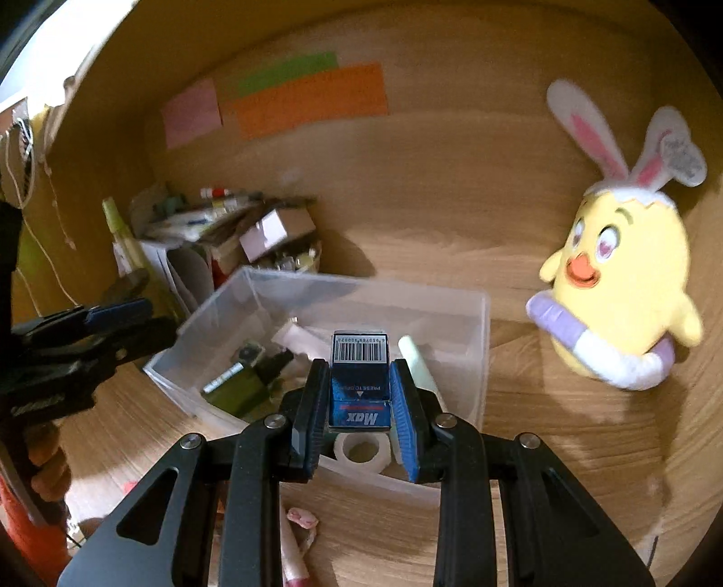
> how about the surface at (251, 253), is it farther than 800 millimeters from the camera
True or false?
False
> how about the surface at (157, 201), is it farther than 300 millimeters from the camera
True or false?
True
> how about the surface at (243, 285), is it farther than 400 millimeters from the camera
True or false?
False
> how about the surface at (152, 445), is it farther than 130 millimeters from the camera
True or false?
True
